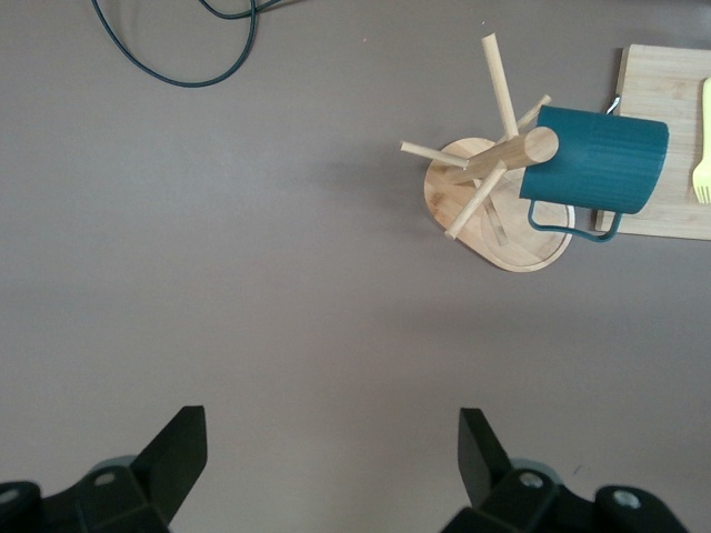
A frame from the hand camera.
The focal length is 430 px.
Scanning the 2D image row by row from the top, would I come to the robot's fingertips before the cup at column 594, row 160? No
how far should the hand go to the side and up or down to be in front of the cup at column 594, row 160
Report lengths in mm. Right: 195 mm and up: 134 mm
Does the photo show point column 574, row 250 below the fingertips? No
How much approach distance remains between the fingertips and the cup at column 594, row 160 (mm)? Approx. 184 mm
